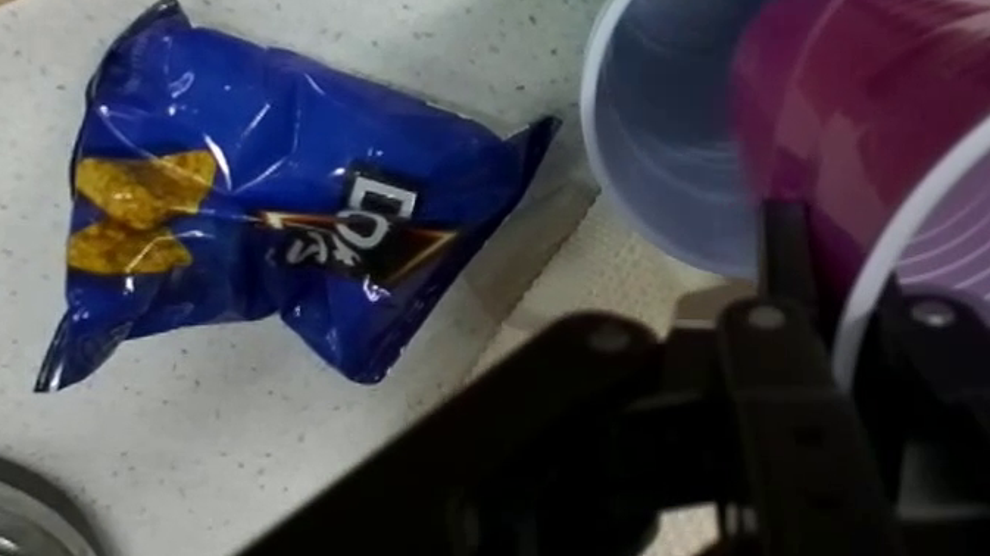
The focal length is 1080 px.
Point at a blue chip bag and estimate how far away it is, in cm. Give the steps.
Position in the image: (271, 190)
Edges: (70, 183), (437, 300)
Size in the image = √((437 − 70)² + (300 − 183)²) = 385 px
Real size ≈ 11.4 cm
Distance from the camera = focal length × real size ÷ size in the image = 1080 × 11.4 ÷ 385 = 32.0 cm
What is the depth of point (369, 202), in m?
0.332
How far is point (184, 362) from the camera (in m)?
0.401
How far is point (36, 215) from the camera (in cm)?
37.0
